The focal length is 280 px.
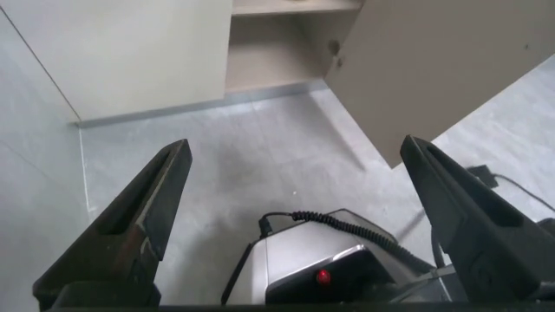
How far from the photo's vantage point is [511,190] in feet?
3.155

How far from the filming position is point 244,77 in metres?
0.793

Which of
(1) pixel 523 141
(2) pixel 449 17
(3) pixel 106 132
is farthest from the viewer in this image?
(1) pixel 523 141

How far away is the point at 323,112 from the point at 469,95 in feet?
1.560

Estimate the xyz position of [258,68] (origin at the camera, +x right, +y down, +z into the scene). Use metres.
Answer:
(-0.053, -0.262, 0.815)

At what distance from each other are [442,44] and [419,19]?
0.242ft

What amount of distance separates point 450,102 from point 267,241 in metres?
0.473

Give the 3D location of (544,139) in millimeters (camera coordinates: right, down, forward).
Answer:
(1061, -78, 1111)

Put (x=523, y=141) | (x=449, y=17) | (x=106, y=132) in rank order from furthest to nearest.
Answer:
(x=523, y=141) → (x=106, y=132) → (x=449, y=17)

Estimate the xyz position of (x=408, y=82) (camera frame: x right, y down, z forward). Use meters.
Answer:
(0.302, -0.174, 0.645)

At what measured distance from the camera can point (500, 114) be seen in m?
1.100

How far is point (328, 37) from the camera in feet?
2.746

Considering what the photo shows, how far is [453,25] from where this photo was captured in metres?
0.527

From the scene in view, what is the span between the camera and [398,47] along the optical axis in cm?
63.8

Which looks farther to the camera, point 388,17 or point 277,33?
point 277,33

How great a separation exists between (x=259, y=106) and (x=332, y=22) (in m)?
0.320

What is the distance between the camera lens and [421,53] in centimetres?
59.6

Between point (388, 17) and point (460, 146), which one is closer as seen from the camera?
point (388, 17)

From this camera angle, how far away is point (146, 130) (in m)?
0.776

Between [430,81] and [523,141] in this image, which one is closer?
[430,81]

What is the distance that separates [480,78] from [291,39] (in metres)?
0.548

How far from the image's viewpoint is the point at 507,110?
1.116m

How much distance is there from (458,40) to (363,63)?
24.1 cm
